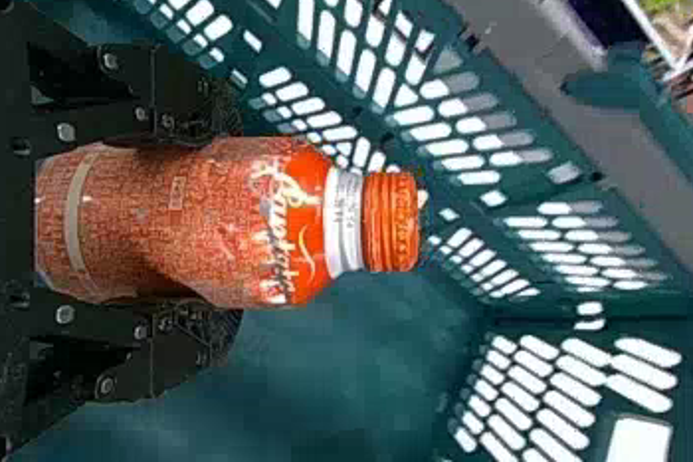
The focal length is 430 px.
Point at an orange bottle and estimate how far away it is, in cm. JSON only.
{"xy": [242, 223], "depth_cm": 13.4}
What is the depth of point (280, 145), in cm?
14.6
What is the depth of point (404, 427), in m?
0.352
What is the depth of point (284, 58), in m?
0.256
